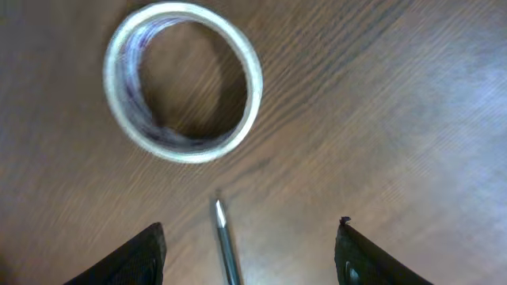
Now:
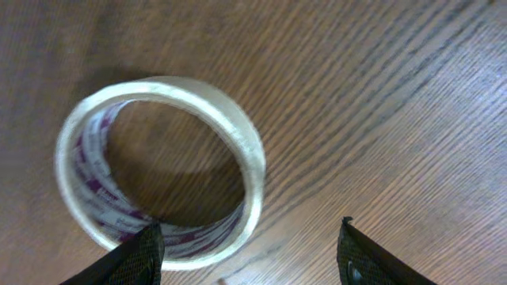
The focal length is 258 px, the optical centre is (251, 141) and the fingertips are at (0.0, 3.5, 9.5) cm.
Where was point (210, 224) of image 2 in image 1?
[215, 137]
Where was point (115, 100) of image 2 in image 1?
[158, 16]
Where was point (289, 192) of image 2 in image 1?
[279, 113]
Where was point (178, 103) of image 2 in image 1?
[205, 22]
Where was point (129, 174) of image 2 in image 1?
[156, 90]
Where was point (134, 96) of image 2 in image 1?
[174, 13]
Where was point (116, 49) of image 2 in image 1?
out of view
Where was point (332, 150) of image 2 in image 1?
[314, 78]
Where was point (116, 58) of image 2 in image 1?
out of view
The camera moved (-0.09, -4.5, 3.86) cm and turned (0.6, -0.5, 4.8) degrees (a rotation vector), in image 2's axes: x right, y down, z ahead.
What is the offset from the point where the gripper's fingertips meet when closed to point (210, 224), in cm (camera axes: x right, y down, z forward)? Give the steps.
In image 1: (215, 137)
Lens distortion: small
Without the rotation = (215, 137) rotated by (-0.6, 0.5, -4.8) degrees = (217, 143)
Shift in y = 143 − 224 = -81 px
Pixels from centre = 143 − 141 = 2 px
Depth = (focal length × move down − pixels from centre × move ahead) ÷ shift = (258 × (-4.5) − 2 × 3.86) ÷ (-81) = (-1161 − 7.72) ÷ (-81) = -1168.72 ÷ (-81) = 14.4 cm
Right of the camera = (x − centre x) × depth ÷ focal length = (210 − 251) × 14.4 ÷ 258 = -2.3 cm
Down from the camera = (y − centre y) × depth ÷ focal length = (224 − 141) × 14.4 ÷ 258 = 4.6 cm
From the fingertips = (right, down, depth) − fingertips = (-2.3, 4.6, 14.4) − (0.0, 3.5, 9.5) = (-2.3, 1.1, 4.9) cm
Is that point where the fingertips would close? no
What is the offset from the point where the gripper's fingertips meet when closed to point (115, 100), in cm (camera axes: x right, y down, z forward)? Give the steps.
In image 1: (158, 16)
Lens distortion: small
Without the rotation = (158, 16) rotated by (-0.6, 0.5, -4.8) degrees = (151, 28)
Shift in y = 28 − 100 = -72 px
Pixels from centre = 28 − 141 = -113 px
Depth = (focal length × move down − pixels from centre × move ahead) ÷ shift = (258 × (-4.5) − (-113) × 3.86) ÷ (-72) = (-1161 − (-436.18)) ÷ (-72) = -724.82 ÷ (-72) = 10.1 cm
Right of the camera = (x − centre x) × depth ÷ focal length = (115 − 251) × 10.1 ÷ 258 = -5.3 cm
Down from the camera = (y − centre y) × depth ÷ focal length = (100 − 141) × 10.1 ÷ 258 = -1.6 cm
From the fingertips = (right, down, depth) − fingertips = (-5.3, -1.6, 10.1) − (0.0, 3.5, 9.5) = (-5.3, -5.1, 0.6) cm
Is that point where the fingertips would close? no
